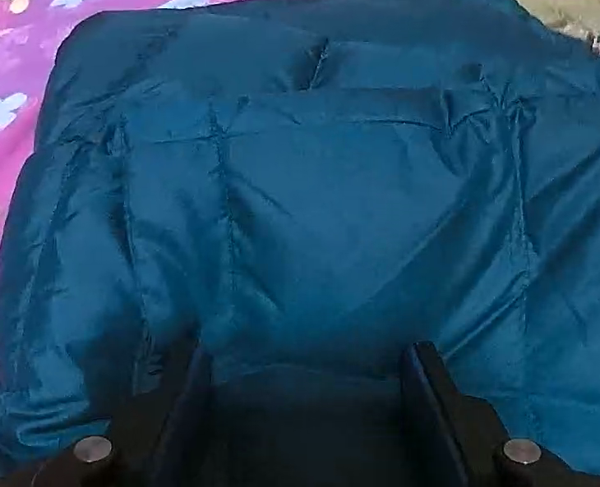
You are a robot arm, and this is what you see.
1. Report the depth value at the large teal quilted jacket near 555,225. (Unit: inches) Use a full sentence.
The large teal quilted jacket near 555,225 is at a depth of 4.5 inches.
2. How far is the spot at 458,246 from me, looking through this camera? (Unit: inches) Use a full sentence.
Along the camera's viewing axis, the spot at 458,246 is 4.5 inches out.
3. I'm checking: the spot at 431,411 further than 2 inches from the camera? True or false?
true
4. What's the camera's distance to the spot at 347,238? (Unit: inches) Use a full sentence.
From where the picture was taken, the spot at 347,238 is about 4.5 inches away.
